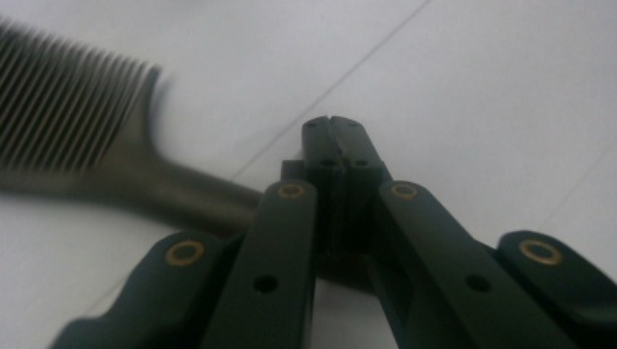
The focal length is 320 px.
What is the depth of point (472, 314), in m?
0.047
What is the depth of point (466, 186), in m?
0.115
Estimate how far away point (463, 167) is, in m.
0.115
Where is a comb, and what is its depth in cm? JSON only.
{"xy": [77, 153], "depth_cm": 9.0}
